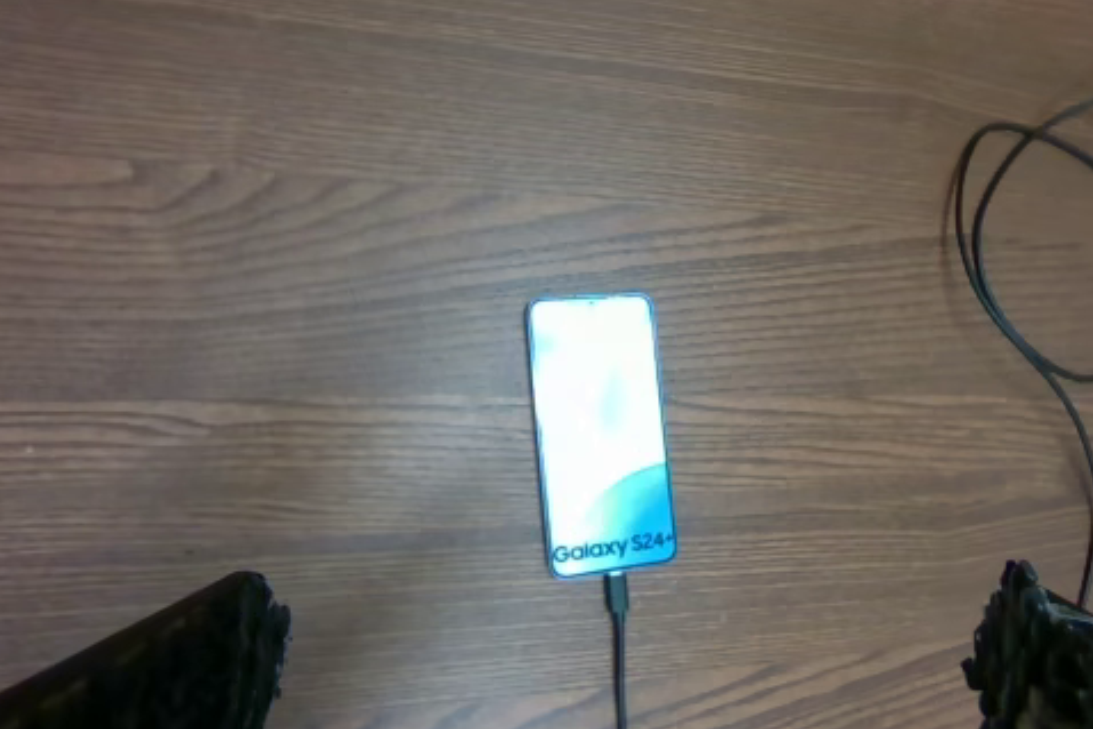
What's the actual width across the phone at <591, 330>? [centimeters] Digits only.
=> 7.2
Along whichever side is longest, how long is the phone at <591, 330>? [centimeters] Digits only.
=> 15.7
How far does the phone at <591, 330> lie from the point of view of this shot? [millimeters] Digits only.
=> 433
